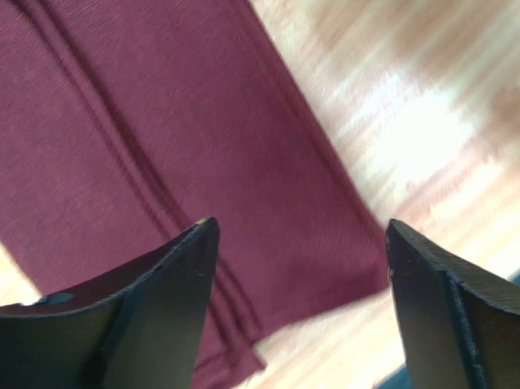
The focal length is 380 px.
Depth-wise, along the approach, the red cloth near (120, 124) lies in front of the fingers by 2 in.
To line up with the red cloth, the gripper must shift left.
